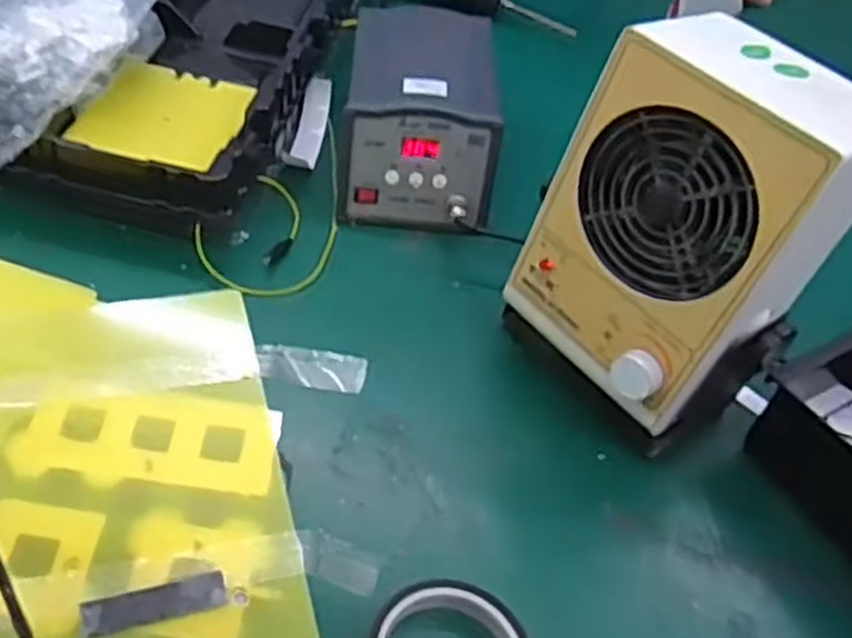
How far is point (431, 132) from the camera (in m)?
0.706
